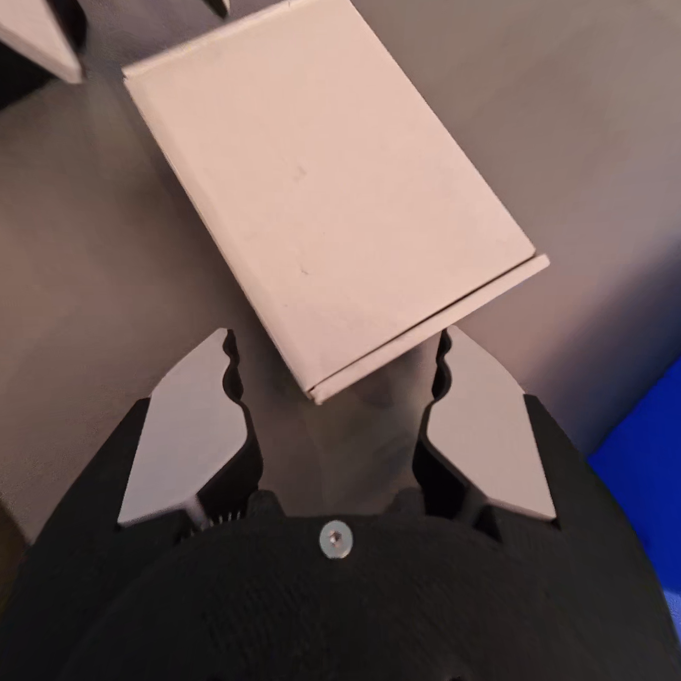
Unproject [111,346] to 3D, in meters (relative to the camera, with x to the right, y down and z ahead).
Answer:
(-0.120, 0.003, 0.150)

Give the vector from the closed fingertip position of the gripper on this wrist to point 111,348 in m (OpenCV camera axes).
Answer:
(-0.118, 0.011, 0.004)

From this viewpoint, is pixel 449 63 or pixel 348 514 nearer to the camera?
pixel 348 514

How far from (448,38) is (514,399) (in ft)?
0.800

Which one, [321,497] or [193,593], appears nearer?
[193,593]

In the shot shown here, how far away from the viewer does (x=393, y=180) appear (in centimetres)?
11.1

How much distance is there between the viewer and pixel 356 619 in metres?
0.041

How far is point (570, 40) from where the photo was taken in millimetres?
194

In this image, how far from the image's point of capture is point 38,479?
138 millimetres

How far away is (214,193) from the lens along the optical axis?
107 mm

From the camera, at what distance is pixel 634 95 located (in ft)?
0.621

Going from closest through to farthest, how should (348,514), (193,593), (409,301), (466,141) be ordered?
(193,593), (409,301), (348,514), (466,141)

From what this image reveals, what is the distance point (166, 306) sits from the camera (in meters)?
0.154

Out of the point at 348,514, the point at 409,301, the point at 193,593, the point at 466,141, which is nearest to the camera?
the point at 193,593

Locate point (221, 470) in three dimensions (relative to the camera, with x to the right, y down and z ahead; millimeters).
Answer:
(-27, 30, 66)

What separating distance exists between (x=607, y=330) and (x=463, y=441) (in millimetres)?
156

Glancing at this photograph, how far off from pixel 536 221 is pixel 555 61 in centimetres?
11.9

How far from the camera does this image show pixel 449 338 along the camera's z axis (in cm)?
11.3

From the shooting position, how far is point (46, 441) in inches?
5.54

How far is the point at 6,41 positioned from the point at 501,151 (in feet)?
0.727

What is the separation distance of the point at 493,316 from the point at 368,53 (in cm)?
13.7

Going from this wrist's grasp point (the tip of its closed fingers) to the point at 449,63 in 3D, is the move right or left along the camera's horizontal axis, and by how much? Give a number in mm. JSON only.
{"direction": "right", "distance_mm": 73}

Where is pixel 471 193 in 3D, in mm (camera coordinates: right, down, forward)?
(51, -57, 111)

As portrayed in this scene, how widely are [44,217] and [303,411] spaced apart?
0.180 m

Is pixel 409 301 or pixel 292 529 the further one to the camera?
pixel 409 301

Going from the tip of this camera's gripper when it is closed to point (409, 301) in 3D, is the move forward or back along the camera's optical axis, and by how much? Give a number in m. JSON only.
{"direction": "back", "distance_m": 0.042}

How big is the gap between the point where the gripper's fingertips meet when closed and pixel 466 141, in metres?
0.147
